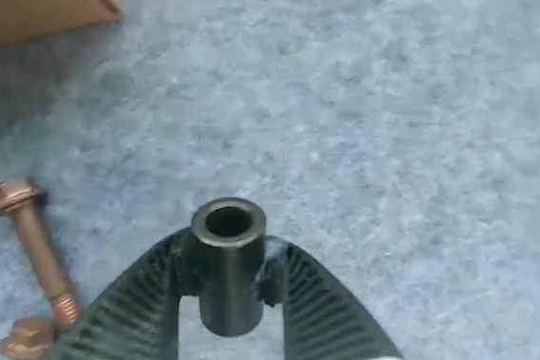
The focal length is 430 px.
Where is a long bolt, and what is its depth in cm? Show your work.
Pixel: (16, 198)
Edge pixels: (6, 181), (78, 305)
Span in the image = √((78 - 6)² + (305 - 181)²) = 143 px
Real span ≈ 5.2 cm
Depth = focal length · real span / span in the image = 430 · 5.2 / 143 = 15.6 cm
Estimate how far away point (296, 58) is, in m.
0.168
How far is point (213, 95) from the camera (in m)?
0.169
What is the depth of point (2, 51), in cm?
17.7
